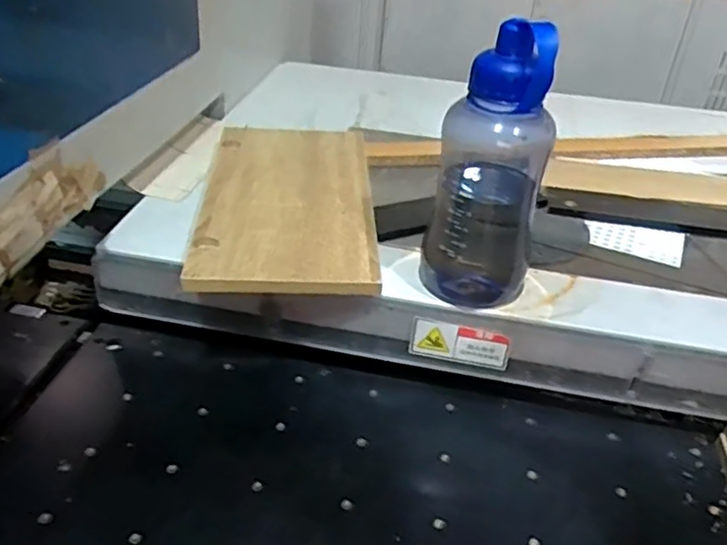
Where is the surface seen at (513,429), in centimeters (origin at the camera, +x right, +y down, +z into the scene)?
(15.6, 16.3, 69.6)

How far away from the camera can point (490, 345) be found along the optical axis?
2.244 feet

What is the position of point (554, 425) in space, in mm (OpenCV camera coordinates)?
(199, 159, 702)

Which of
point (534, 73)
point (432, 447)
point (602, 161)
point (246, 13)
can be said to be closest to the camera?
point (534, 73)

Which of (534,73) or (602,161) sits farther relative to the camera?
(602,161)

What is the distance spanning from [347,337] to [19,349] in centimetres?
40.5

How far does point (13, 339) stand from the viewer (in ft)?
2.584

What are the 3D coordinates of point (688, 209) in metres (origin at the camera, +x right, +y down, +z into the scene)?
(0.422, -0.081, 0.879)

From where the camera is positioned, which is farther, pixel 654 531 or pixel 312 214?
pixel 312 214

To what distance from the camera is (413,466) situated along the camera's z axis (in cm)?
64.4

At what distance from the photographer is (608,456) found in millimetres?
667

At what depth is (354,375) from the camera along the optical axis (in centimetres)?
75.7

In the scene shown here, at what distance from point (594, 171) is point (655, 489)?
0.479m

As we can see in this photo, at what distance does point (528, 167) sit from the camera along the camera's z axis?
625 mm

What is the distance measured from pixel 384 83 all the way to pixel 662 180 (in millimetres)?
463

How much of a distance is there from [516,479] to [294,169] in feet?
1.511

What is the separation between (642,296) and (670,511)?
22.1 cm

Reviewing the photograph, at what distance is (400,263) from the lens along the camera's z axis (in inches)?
29.29

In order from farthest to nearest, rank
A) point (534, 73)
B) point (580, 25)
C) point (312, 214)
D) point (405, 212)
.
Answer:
point (580, 25), point (405, 212), point (312, 214), point (534, 73)

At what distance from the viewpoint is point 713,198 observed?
0.907 m

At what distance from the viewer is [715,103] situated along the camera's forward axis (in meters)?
2.313

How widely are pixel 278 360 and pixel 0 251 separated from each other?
1.017 ft
